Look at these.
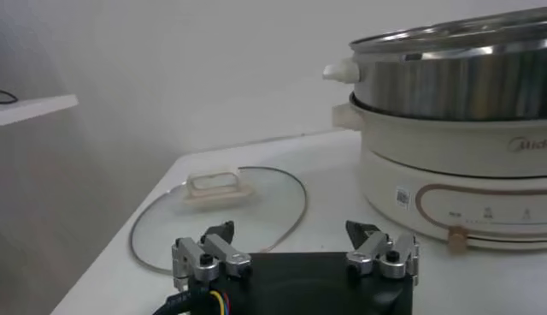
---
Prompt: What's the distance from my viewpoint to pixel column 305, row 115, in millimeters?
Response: The picture puts pixel column 305, row 115 at a depth of 700 mm.

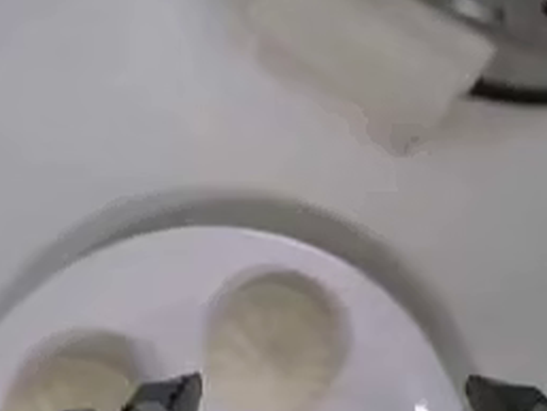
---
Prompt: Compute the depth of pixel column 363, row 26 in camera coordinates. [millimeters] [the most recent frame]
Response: The camera sees pixel column 363, row 26 at a depth of 246 mm.

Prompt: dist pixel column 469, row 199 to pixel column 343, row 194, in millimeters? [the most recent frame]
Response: The straight-line distance between pixel column 469, row 199 and pixel column 343, row 194 is 83 mm.

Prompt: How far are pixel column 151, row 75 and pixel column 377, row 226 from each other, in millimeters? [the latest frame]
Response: The distance of pixel column 151, row 75 from pixel column 377, row 226 is about 168 mm.

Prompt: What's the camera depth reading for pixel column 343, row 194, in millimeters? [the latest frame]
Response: From the lens, pixel column 343, row 194 is about 437 mm away.

